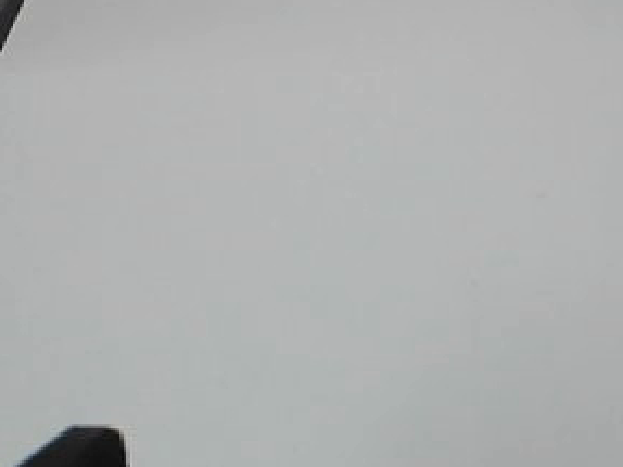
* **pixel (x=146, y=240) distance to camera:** 51 cm
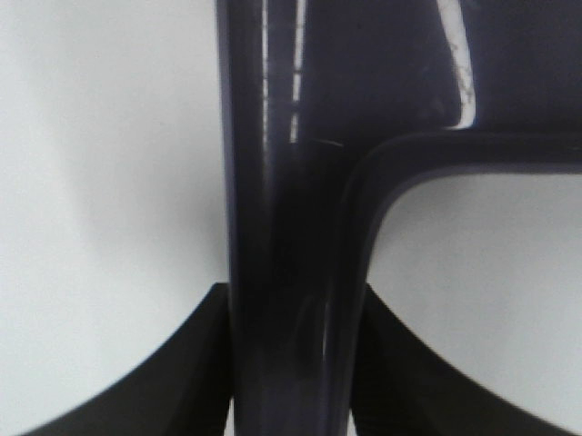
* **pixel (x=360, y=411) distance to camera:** 10 cm
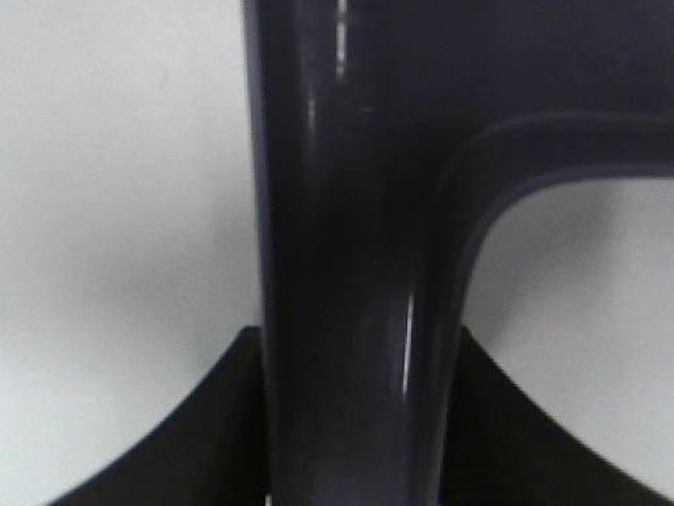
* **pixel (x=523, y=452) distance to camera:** 8 cm
